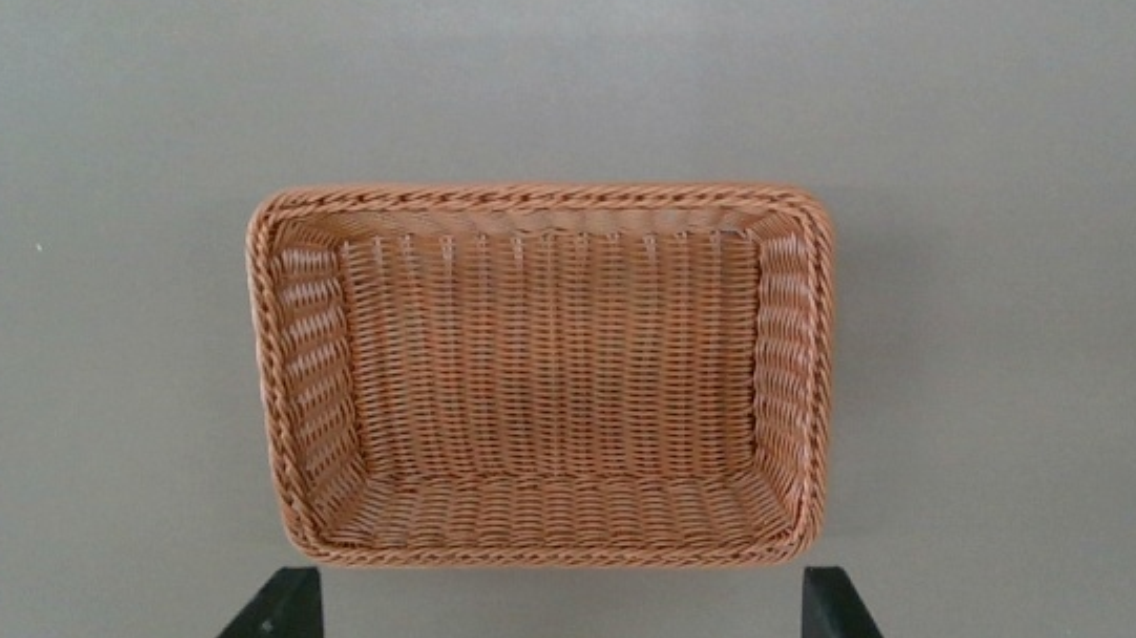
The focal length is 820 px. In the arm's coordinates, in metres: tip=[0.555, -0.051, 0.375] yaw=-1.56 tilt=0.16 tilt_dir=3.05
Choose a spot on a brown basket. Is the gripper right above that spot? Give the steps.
Brown basket: at (521, 374)
Where the gripper would land: (608, 232)
Error right in the image ≈ -0.061 m
Error up in the image ≈ -0.097 m
Image right, in the arm's axes = (cos(yaw), sin(yaw)) = (cos(-1.56), sin(-1.56)) = (0.011, -1.000)
Image up, in the arm's axes = (-sin(yaw), cos(yaw)) = (1.000, 0.011)
Move = error right · image right + error up · image up = -0.061 · (0.011, -1.000) + (-0.097) · (1.000, 0.011) = (-0.098, 0.060) m
Target = tip + move = (0.555, -0.051) + (-0.098, 0.060) = (0.457, 0.009) m
Length of the move = √((-0.098)² + 0.060²) = 0.115 m
Lined up (within 0.02 m)? 0.115 ≥ 0.02, so no
